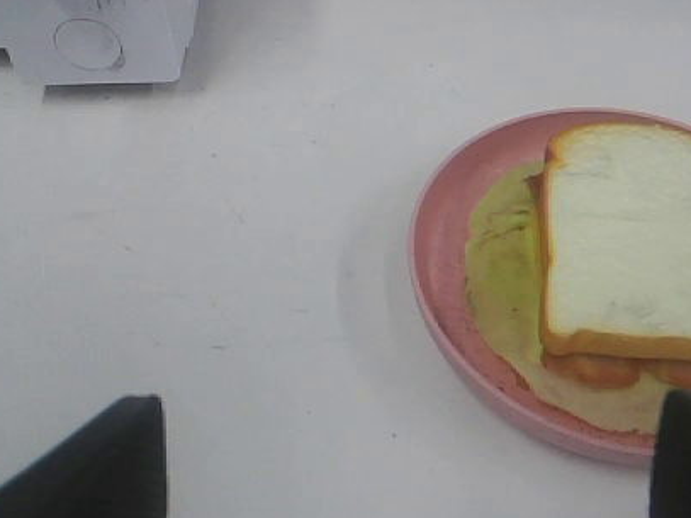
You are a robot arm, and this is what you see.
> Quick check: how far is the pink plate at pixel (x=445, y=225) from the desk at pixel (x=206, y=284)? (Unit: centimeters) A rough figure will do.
It's about 13 centimeters.
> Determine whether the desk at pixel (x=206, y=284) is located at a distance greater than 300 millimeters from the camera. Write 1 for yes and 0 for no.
1
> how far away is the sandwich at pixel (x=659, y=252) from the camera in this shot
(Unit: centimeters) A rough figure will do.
The depth is 38 centimeters.
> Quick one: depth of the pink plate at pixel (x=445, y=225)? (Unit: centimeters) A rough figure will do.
I'd estimate 44 centimeters.
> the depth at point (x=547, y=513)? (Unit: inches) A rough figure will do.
Point (x=547, y=513) sits about 14 inches away.
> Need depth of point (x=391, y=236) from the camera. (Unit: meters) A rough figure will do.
0.46 meters.
